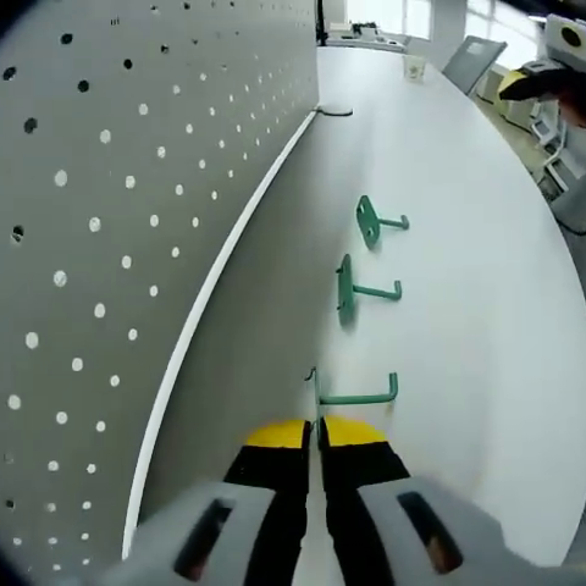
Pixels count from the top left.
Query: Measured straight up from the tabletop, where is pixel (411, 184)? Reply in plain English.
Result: Its height is 0.0 centimetres.
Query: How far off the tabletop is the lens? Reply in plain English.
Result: It's 14.8 centimetres up.
